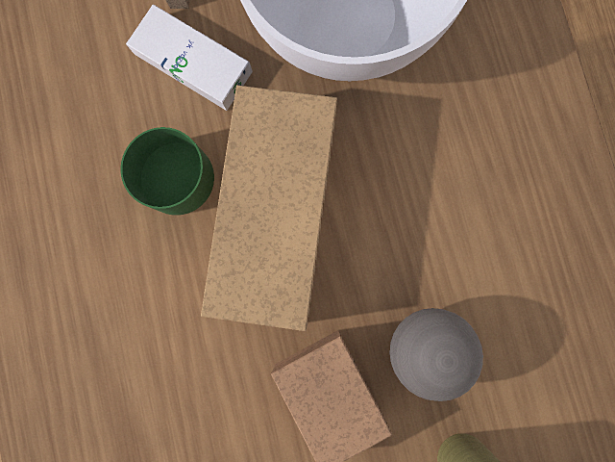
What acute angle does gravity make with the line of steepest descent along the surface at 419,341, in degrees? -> 51
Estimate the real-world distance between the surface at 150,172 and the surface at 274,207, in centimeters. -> 13.2
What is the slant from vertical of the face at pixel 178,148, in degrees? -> 89
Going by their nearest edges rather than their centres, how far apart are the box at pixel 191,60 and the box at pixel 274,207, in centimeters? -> 1.8
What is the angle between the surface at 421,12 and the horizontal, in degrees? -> 54
